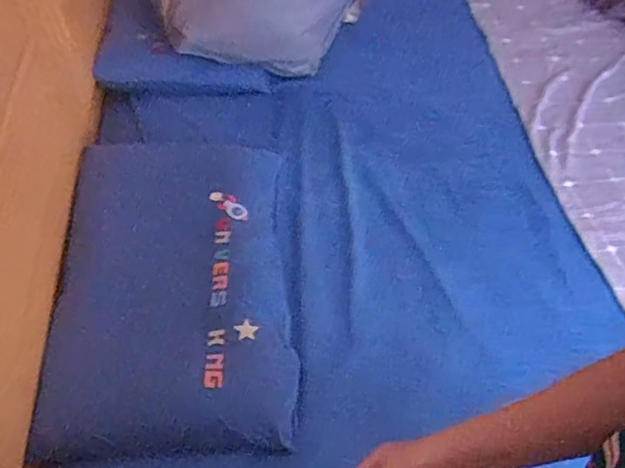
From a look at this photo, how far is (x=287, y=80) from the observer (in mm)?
1437

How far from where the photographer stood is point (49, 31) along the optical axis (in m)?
1.065

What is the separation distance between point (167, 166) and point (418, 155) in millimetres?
571

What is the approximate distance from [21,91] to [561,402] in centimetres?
105.1

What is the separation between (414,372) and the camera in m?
0.997

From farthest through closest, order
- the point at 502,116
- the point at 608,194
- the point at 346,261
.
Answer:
the point at 502,116
the point at 608,194
the point at 346,261

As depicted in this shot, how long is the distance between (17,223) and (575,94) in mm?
1372

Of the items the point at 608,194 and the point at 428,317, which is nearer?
the point at 428,317

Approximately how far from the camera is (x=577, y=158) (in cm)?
131.0

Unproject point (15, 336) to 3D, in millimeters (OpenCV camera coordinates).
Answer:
(-515, 178, 907)

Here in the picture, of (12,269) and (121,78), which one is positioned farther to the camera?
(121,78)

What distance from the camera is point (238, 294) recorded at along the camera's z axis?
3.054ft

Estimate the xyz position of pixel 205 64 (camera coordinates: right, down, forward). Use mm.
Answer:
(-270, -422, 1375)

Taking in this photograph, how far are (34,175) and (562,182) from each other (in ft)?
3.736

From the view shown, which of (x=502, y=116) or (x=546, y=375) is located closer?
(x=546, y=375)

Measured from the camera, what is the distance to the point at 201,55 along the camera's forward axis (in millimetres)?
1373

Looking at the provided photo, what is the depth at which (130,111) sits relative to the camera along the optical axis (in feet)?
4.407

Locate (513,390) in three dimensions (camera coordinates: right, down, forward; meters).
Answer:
(0.369, 0.288, 0.970)

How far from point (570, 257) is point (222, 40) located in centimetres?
94.0

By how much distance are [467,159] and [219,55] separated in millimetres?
663

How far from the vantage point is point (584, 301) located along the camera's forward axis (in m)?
1.012

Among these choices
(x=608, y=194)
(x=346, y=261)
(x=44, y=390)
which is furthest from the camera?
(x=608, y=194)

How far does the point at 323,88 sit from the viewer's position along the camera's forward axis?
1.486m
